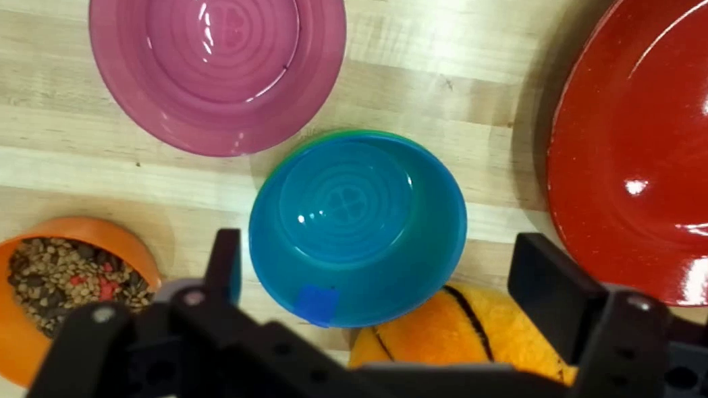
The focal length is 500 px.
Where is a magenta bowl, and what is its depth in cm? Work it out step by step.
Location: (219, 25)
Opposite edges: (94, 54), (343, 54)
Apparent size = 343 - 94 = 249 px
Actual size ≈ 13.7 cm
Distance = focal length * actual size / apparent size = 500 * 13.7 / 249 = 27.5 cm
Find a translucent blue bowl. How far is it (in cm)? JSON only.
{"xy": [359, 212], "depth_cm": 31.7}
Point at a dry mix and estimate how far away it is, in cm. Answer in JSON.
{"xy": [68, 274], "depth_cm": 32.2}
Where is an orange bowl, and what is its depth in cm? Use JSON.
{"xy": [8, 344], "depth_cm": 32.4}
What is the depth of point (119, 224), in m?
0.324
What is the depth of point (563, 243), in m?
0.315
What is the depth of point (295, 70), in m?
0.285
